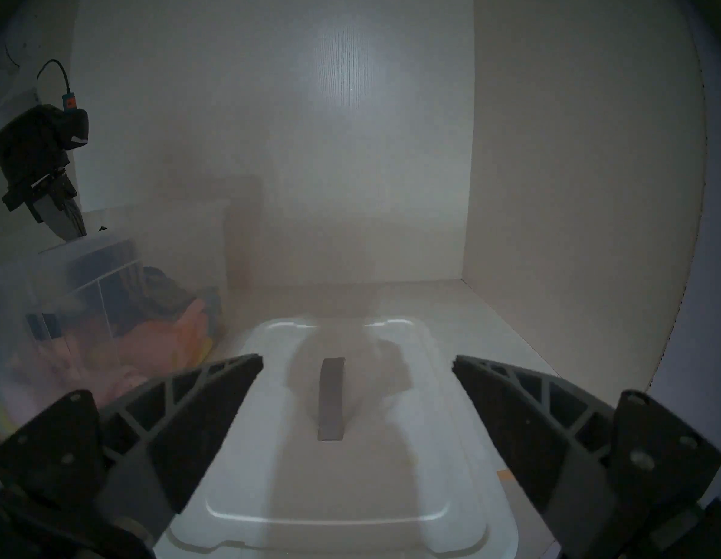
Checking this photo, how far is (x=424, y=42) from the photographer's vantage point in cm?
56.0

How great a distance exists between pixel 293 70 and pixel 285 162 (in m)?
0.19

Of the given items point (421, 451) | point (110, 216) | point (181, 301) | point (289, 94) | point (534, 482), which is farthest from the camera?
point (289, 94)

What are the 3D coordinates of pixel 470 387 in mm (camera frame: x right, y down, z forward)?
(37, 37, 97)

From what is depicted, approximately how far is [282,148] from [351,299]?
36.4 centimetres

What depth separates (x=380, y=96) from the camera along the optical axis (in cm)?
59.7

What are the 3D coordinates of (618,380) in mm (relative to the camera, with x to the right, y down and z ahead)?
(283, 111, 276)

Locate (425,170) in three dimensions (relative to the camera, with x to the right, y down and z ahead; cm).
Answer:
(14.9, -24.8, 65.5)

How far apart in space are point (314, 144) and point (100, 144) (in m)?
0.53

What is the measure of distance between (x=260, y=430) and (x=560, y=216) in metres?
0.46

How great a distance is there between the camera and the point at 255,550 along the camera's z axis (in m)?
0.18

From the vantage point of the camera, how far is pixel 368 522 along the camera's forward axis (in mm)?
207

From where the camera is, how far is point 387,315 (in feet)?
1.84

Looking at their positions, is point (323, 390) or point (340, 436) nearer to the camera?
point (340, 436)

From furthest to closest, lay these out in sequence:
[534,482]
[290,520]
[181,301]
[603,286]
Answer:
[181,301] → [603,286] → [290,520] → [534,482]

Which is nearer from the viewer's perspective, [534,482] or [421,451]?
[534,482]

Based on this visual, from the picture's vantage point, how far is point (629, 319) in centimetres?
26.4

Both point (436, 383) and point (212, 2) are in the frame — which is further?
point (212, 2)

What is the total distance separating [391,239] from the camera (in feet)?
2.32

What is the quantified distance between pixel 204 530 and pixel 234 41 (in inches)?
31.34

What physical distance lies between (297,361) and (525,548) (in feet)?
1.09

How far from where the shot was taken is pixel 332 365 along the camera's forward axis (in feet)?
1.12

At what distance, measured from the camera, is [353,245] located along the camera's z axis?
0.71 m
